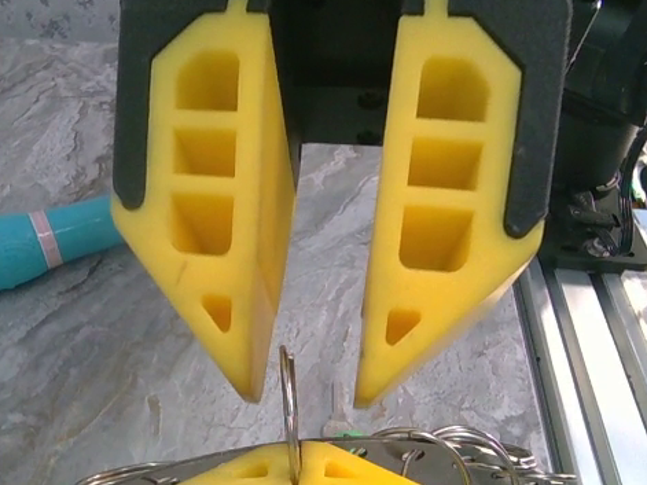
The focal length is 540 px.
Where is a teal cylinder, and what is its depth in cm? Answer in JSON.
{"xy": [17, 246], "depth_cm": 31.9}
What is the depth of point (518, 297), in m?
0.34
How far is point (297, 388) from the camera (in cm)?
29.2
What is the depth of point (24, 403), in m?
0.28
